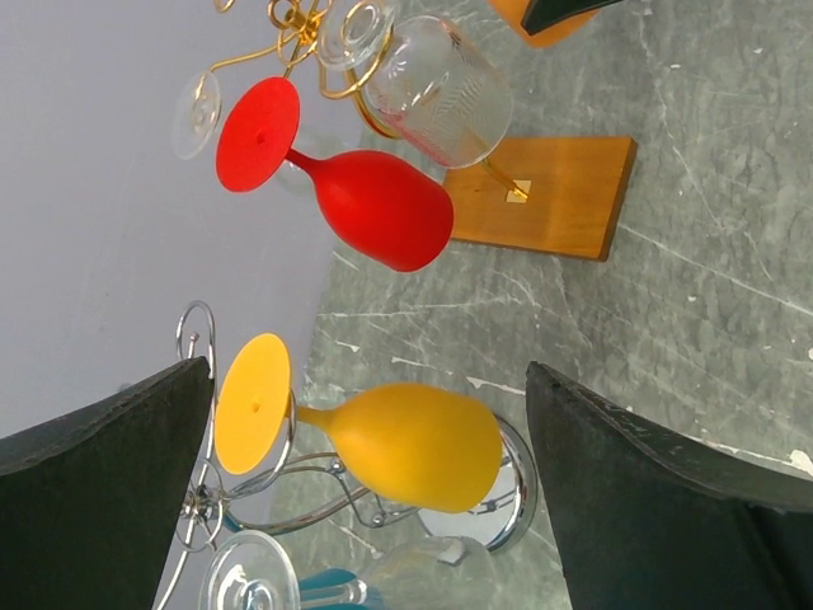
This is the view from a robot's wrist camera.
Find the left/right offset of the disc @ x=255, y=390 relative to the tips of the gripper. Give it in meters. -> left 0.066
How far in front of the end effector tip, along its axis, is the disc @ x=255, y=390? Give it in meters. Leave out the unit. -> 0.071
